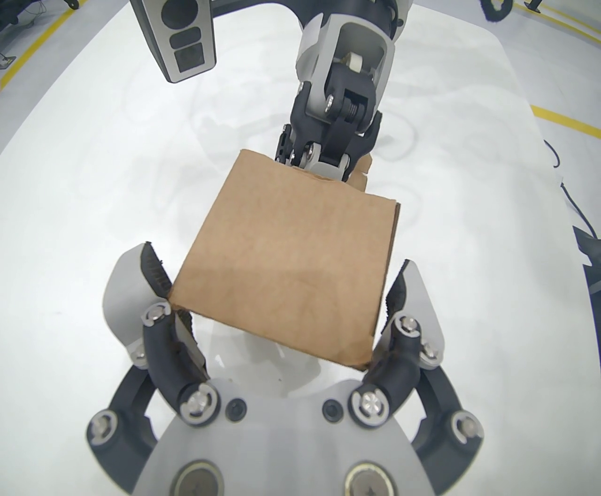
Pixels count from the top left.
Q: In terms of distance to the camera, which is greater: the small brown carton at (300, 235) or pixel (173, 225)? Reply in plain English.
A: Measured from the camera, the farther of the small brown carton at (300, 235) and pixel (173, 225) is pixel (173, 225).
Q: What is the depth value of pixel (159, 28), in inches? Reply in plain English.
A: Relative to the camera, pixel (159, 28) sits at a depth of 3.8 in.
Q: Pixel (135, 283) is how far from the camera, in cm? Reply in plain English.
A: The depth of pixel (135, 283) is 8.0 cm.
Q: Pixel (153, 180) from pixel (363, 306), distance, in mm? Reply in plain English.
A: The straight-line distance between pixel (153, 180) and pixel (363, 306) is 197 mm.
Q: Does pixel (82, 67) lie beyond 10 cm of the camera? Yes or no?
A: Yes.
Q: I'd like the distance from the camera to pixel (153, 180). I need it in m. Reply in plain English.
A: Pixel (153, 180) is at a depth of 0.191 m.
